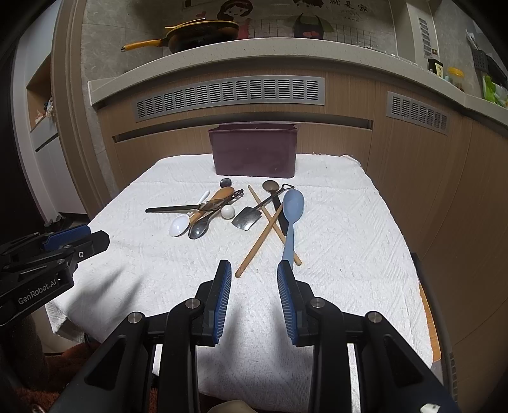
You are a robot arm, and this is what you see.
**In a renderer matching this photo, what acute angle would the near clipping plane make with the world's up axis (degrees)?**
34°.

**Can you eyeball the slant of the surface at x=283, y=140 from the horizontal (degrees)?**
89°.

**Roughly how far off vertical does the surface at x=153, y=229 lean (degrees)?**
90°.

